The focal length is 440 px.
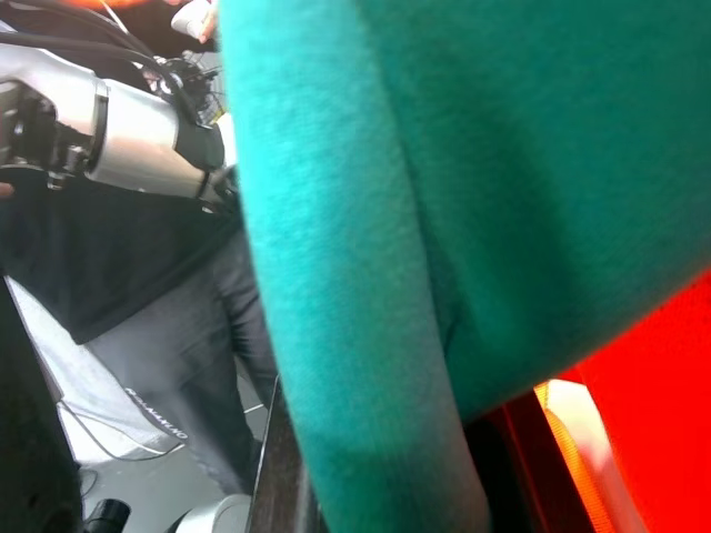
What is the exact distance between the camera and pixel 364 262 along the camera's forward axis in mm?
49

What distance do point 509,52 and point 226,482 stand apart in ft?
2.920

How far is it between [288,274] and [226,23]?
0.106 feet

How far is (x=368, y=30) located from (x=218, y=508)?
41.0cm

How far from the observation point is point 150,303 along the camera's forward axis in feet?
1.814

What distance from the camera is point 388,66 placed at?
0.048 meters

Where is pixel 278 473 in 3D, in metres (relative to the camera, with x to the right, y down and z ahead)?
(-0.010, 0.029, 0.061)

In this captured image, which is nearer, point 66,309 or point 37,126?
point 37,126

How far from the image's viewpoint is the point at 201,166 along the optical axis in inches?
11.74

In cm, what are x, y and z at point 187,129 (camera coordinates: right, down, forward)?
(-10.7, -9.0, 28.8)

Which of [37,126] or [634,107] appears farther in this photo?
[37,126]

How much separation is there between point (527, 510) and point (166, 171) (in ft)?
0.943

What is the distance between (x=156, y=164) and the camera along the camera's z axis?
0.281m

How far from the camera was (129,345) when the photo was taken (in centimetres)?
57.0

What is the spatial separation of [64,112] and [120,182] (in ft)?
0.167

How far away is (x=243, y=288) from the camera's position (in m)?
0.630

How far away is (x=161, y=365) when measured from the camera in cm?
59.8

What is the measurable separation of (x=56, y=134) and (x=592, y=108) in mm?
279

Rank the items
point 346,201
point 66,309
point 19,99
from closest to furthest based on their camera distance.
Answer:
point 346,201, point 19,99, point 66,309

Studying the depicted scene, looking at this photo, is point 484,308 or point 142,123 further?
point 142,123

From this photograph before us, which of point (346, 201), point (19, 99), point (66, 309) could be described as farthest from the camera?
point (66, 309)

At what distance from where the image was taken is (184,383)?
24.65 inches

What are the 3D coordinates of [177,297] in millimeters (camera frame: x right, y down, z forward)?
(-225, 40, 570)
